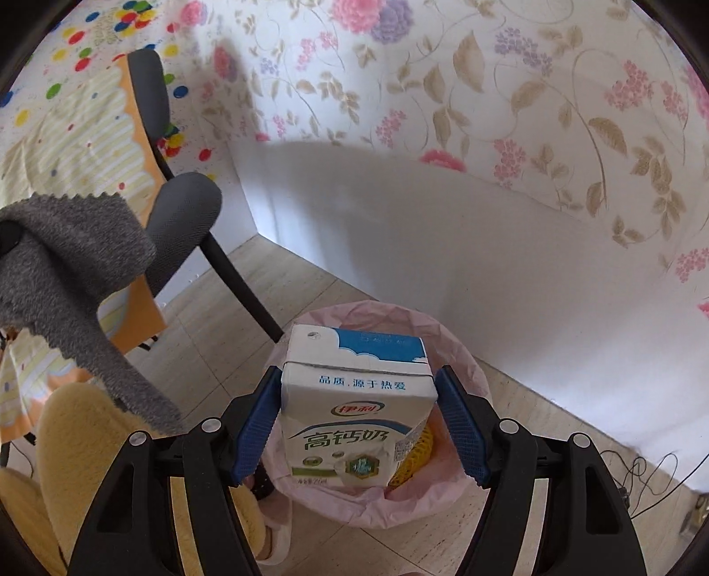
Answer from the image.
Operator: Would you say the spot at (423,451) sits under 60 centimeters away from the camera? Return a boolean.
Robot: true
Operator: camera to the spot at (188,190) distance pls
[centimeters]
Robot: 27.5 centimeters
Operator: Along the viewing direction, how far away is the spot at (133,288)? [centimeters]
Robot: 18.6 centimeters
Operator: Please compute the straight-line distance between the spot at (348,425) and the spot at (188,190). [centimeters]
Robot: 32.9 centimeters
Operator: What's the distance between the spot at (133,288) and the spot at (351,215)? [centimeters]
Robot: 47.2 centimeters
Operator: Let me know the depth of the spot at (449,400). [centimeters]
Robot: 9.5 centimeters
